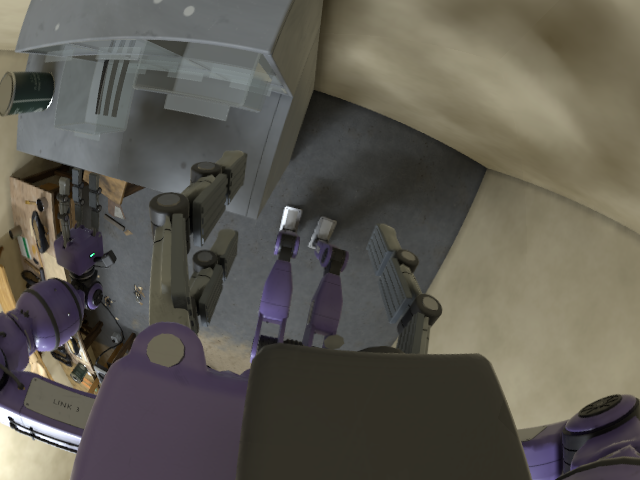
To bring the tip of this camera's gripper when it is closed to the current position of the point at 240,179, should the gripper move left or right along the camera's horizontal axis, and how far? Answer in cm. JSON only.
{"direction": "left", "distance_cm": 3.6}

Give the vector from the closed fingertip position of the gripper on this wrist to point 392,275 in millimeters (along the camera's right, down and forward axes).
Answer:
(45, 21, -23)

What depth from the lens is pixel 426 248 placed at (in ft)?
5.25

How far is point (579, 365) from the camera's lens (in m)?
0.54

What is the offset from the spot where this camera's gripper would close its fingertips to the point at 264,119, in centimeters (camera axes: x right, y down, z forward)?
(-9.8, -22.7, 30.4)

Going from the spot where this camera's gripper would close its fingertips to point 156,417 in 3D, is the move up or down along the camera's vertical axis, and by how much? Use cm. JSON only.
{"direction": "down", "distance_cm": 3.0}

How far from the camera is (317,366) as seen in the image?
23mm

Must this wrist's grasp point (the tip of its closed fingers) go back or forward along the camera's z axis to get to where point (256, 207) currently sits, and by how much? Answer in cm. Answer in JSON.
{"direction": "forward", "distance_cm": 37.5}

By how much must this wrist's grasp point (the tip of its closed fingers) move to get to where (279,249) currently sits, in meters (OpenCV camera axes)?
(-0.147, 0.039, 0.842)

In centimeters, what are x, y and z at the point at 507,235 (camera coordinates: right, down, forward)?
(97.6, -2.3, 113.0)

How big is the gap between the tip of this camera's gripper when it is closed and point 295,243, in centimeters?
85.3

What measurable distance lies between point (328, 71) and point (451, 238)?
1299 mm

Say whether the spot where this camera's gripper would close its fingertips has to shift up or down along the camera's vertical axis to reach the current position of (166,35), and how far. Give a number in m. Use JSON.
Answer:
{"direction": "up", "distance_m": 0.173}

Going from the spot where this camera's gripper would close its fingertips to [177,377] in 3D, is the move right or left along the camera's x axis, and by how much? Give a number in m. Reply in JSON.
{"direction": "left", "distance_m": 0.016}

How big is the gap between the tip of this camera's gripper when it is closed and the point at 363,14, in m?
0.38

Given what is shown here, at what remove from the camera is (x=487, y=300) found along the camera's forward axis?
1155mm

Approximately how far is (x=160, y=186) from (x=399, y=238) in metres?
1.36

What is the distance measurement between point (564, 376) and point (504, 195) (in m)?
0.99

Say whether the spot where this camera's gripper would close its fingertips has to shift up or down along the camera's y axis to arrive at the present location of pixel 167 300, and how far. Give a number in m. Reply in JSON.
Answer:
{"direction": "down", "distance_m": 0.017}

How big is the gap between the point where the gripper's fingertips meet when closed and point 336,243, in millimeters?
1412
